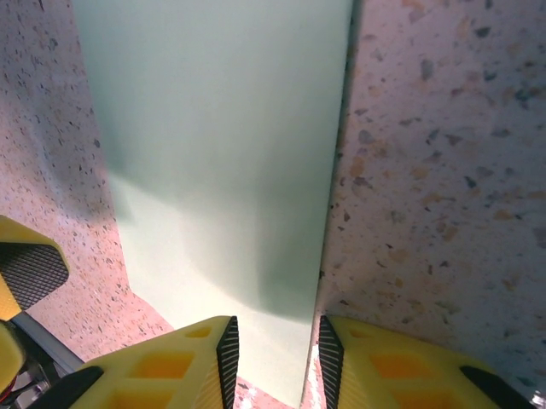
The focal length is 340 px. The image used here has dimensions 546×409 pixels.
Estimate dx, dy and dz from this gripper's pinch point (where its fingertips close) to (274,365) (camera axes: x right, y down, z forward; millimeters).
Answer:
(-1, 19, 21)

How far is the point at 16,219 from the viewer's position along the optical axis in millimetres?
225

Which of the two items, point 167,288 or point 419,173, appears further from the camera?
point 167,288

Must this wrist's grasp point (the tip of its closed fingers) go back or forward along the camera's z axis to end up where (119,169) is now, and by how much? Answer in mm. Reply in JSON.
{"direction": "forward", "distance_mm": 31}

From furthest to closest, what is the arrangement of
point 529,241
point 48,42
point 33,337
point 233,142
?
point 33,337
point 48,42
point 233,142
point 529,241

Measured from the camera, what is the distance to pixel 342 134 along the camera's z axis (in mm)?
69

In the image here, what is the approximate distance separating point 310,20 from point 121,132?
0.260 ft

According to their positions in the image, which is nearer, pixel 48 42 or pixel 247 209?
pixel 247 209

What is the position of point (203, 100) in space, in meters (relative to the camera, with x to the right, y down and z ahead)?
(-0.019, -0.028, 0.087)

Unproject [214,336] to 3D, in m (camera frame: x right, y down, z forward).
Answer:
(-0.014, 0.029, 0.075)

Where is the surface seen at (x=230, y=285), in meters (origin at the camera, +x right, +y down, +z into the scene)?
(-0.014, 0.026, 0.111)

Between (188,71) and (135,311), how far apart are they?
0.128 meters

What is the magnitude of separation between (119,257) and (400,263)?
0.127m

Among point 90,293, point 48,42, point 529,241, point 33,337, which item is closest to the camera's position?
point 529,241

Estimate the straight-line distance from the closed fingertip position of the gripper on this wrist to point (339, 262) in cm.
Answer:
2.8

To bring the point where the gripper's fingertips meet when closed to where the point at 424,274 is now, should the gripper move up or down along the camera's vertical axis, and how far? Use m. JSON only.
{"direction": "up", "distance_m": 0.020}

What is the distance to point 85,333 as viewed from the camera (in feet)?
0.762

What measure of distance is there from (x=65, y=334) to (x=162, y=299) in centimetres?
18.3

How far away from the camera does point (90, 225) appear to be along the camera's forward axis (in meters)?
0.159

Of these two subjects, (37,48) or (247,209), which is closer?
(247,209)

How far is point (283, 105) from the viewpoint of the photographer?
74 mm

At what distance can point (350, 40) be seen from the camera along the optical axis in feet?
0.201

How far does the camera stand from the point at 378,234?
0.073m

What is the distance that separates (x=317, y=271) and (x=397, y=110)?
45mm

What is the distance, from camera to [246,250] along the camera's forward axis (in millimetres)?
100

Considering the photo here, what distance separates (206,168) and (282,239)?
0.100ft

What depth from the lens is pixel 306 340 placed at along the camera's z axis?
3.93 inches
